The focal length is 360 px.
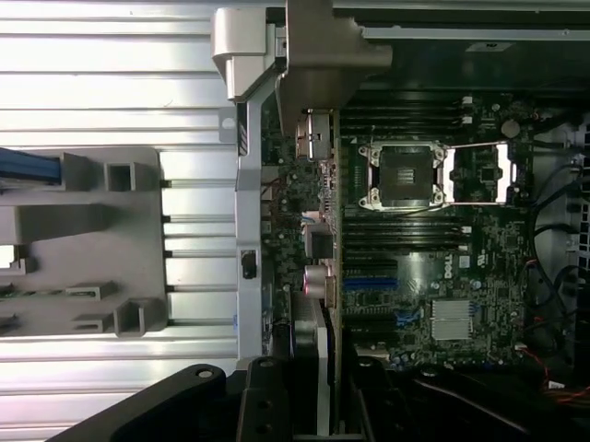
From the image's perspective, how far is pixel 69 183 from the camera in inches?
14.27

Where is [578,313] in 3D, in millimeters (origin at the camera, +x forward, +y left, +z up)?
(362, -287, -89)

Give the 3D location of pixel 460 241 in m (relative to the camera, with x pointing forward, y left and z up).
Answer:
(0.396, -0.182, -0.018)

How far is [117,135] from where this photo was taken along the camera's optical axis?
0.40 m

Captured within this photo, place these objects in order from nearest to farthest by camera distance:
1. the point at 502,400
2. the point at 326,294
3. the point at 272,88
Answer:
1. the point at 502,400
2. the point at 326,294
3. the point at 272,88

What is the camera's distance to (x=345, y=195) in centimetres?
39.1

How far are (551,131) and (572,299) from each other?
0.617 feet

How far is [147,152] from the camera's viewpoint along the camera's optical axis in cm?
39.7

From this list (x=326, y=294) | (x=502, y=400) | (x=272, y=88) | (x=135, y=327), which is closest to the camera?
(x=502, y=400)

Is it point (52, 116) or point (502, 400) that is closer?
point (502, 400)

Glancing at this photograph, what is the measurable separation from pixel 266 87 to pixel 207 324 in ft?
0.91

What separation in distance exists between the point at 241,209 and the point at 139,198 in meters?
0.21

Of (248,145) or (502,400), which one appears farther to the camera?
(248,145)

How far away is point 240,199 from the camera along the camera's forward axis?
240mm

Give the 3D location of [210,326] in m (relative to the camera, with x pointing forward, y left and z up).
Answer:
(0.415, 0.096, -0.116)

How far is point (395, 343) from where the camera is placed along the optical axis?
1.324 feet

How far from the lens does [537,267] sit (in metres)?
0.39

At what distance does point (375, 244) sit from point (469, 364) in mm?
177

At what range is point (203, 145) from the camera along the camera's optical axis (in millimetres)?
402

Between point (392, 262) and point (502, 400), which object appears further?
point (392, 262)

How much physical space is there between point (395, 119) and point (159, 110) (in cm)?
25.7

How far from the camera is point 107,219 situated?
400 mm

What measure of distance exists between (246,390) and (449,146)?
36.5cm
